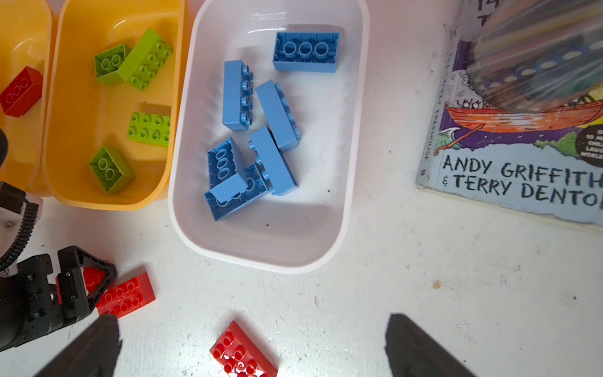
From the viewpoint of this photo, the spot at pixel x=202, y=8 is 25.8 centimetres away.
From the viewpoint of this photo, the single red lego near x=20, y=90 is 32.6 centimetres away.
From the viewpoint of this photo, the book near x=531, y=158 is 26.9 centimetres away.
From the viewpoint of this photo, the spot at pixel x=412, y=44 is 30.5 centimetres away.
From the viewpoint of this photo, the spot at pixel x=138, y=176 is 32.5 centimetres away.
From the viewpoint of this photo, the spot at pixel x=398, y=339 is 9.8 centimetres away.
